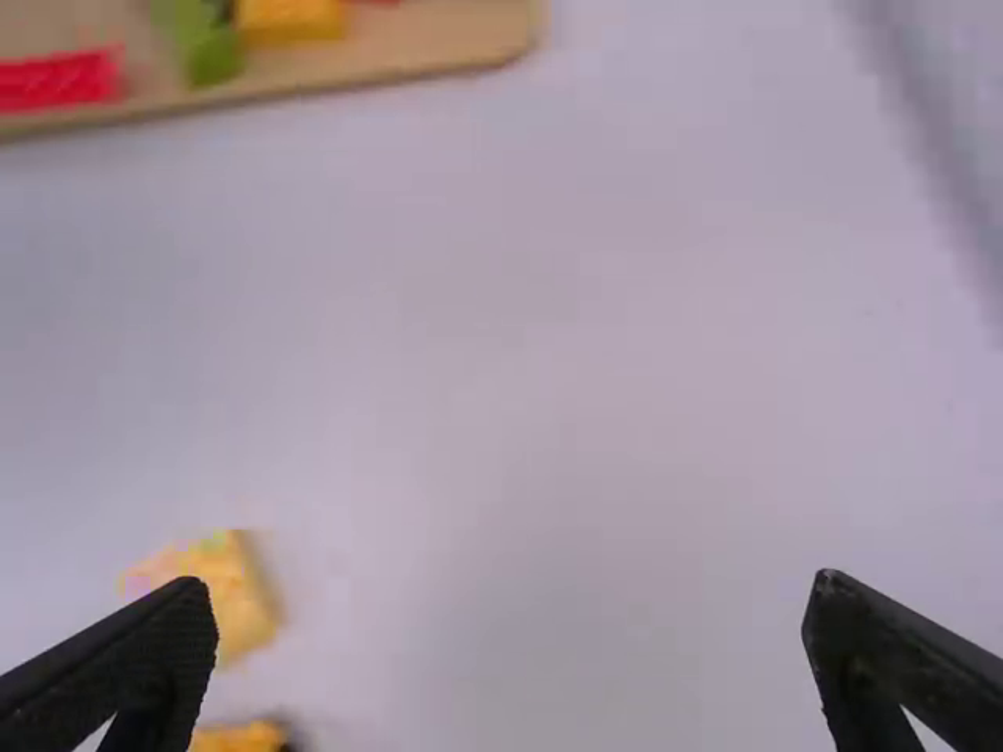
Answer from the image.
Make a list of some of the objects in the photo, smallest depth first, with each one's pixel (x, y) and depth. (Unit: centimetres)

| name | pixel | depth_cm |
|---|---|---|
| yellow block | [243, 611] | 24.9 |
| green block | [207, 47] | 31.9 |
| red block | [60, 80] | 32.3 |
| wooden tray | [411, 38] | 34.9 |

